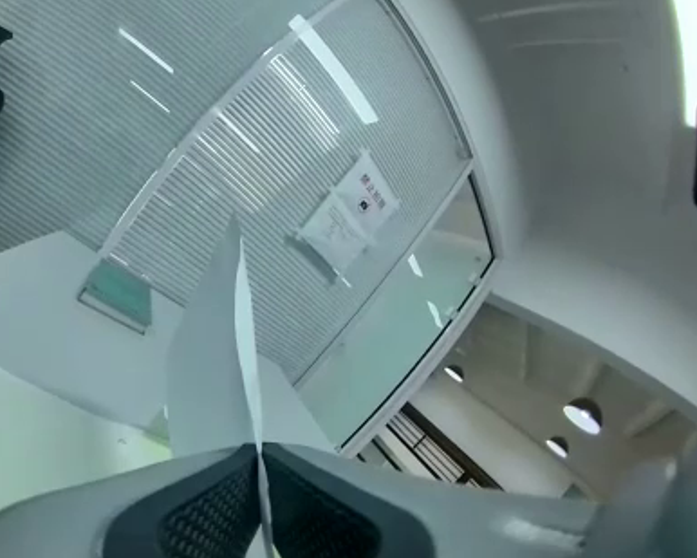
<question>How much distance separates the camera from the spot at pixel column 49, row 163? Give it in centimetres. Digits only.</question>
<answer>48.5</answer>
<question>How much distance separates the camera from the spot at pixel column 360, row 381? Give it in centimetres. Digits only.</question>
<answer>184.8</answer>
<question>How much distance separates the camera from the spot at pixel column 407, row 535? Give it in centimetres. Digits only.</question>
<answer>5.3</answer>
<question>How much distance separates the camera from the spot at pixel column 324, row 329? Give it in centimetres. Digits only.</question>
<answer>135.3</answer>
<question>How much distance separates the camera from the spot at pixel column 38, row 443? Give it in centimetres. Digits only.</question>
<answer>12.6</answer>
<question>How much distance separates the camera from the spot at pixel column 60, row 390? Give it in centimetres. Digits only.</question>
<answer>19.9</answer>
